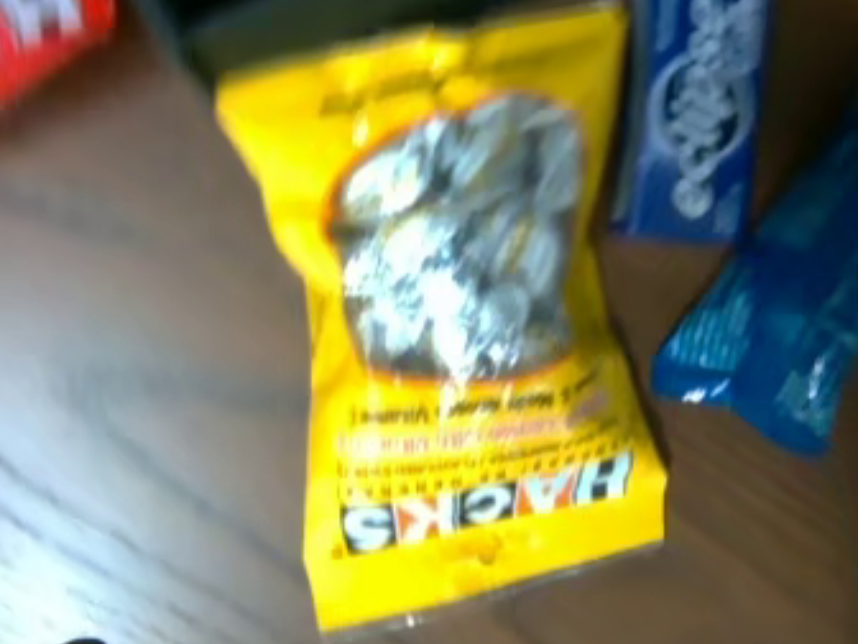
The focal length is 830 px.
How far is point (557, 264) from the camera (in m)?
0.229
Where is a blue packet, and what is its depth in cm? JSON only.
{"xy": [700, 1], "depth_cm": 23.1}
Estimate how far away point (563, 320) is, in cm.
23.1
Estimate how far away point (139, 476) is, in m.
0.247
